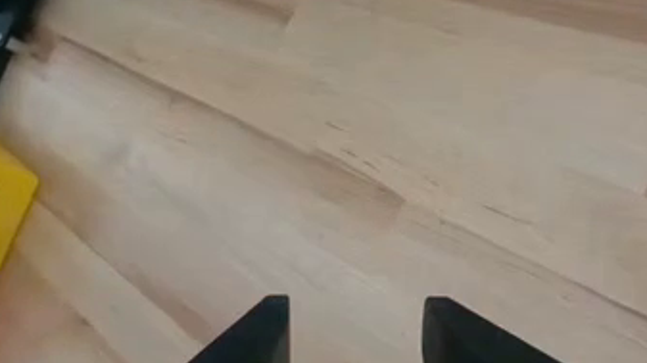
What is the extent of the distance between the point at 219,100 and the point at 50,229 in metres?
0.195

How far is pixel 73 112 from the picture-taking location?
0.533m

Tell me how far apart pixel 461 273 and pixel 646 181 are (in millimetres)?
92

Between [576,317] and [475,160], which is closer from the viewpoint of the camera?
[576,317]

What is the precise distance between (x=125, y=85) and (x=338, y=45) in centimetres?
20.2

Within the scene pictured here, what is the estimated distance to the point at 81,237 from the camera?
0.483 metres

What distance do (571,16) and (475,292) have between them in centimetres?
14.4

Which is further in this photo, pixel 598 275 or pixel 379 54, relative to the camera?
pixel 379 54

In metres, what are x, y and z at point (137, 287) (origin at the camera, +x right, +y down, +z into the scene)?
(-0.132, 0.075, 0.434)

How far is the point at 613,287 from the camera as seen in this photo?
27.1 cm

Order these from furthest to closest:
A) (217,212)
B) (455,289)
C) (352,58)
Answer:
(217,212) > (352,58) > (455,289)

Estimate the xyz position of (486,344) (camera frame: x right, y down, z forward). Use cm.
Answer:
(2.2, 2.2, 8.4)

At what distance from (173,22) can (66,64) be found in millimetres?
135

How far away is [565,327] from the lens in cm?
27.7

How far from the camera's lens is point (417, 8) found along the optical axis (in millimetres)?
365

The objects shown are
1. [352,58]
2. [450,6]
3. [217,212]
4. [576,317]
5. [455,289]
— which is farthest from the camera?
[217,212]

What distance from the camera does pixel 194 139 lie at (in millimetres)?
440

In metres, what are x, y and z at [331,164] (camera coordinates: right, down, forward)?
(0.004, -0.010, 0.370)

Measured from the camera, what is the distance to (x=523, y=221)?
299 millimetres

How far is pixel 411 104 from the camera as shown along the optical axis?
351 mm

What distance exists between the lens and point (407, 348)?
31.4 cm

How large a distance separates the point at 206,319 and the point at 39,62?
340mm
